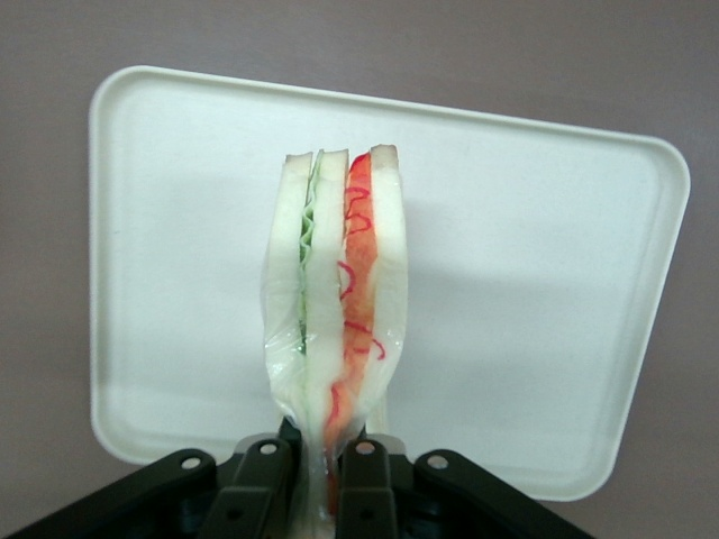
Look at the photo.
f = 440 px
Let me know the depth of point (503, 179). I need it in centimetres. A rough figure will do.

29 centimetres

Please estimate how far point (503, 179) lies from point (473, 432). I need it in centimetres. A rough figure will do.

19 centimetres

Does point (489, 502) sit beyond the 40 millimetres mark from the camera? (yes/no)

Yes

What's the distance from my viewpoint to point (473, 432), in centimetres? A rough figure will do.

32 centimetres

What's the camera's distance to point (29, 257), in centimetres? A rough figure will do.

29 centimetres

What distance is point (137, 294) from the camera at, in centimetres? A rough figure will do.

29 centimetres

